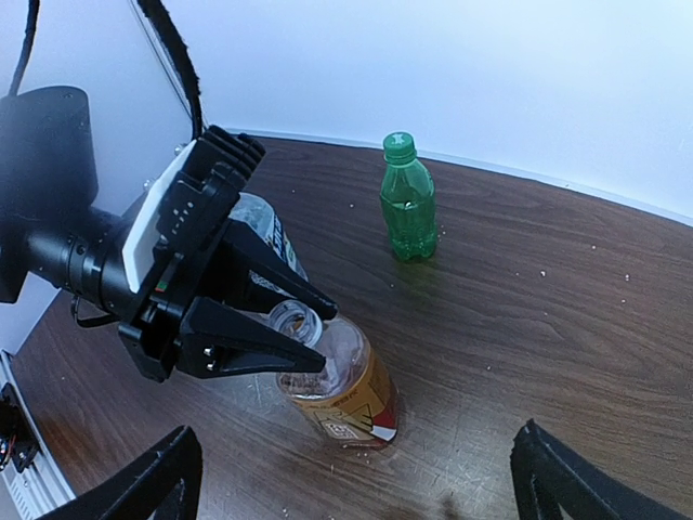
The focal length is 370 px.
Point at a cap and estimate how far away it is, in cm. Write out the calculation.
Position in the image: (401, 151)
Edges: (383, 148), (415, 148)
Apparent size = 415 - 383 = 32 px
Physical size ≈ 3.0 cm
Depth = focal length * physical size / apparent size = 370 * 3.0 / 32 = 34.7 cm
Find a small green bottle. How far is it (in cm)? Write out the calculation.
Position in the image: (407, 192)
Edges: (380, 197), (434, 194)
Apparent size = sqrt((434 - 380)^2 + (197 - 194)^2) = 54 px
Physical size ≈ 5.6 cm
Depth = focal length * physical size / apparent size = 370 * 5.6 / 54 = 38.4 cm
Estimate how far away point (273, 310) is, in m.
0.208
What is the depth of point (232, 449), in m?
0.343
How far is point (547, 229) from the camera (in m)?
0.429
